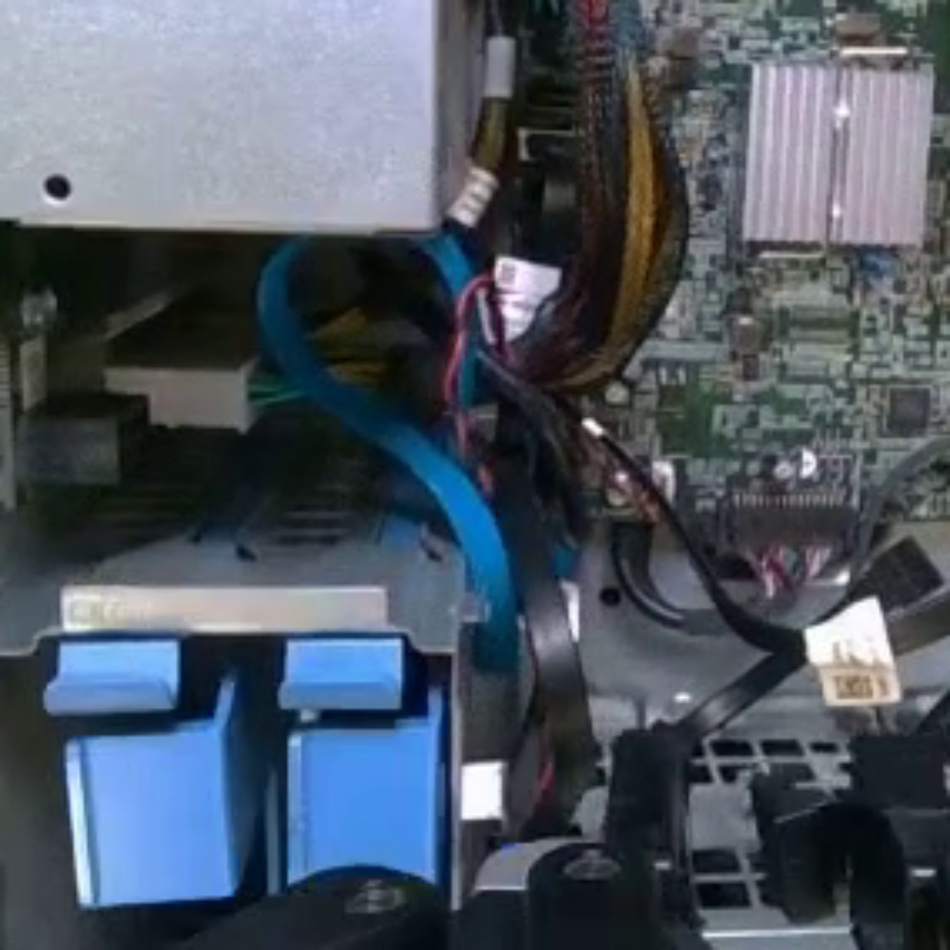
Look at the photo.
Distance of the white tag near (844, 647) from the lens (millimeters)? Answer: 217mm, roughly.
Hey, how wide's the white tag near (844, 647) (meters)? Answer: Probably around 0.014m.
